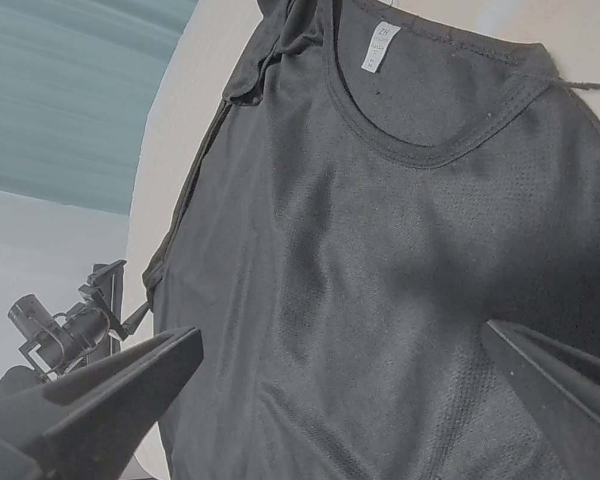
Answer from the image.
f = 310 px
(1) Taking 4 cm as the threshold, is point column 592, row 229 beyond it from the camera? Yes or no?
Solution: yes
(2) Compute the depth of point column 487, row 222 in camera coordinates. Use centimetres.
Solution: 10.5
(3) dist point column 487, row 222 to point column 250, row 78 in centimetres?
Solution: 28.5
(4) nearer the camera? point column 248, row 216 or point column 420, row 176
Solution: point column 420, row 176
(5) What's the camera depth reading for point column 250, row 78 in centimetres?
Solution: 29.8
